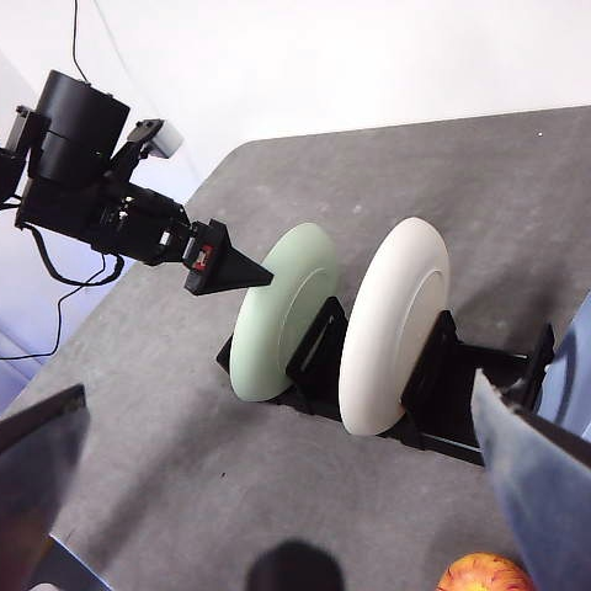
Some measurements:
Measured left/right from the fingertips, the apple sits 13.2 cm right.
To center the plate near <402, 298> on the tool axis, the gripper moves 8.3 cm right and 7.5 cm down.
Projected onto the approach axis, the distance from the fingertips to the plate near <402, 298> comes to 25.4 cm.
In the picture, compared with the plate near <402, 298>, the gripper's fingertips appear lower.
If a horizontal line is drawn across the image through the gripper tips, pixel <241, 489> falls below it.
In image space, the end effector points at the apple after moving down.
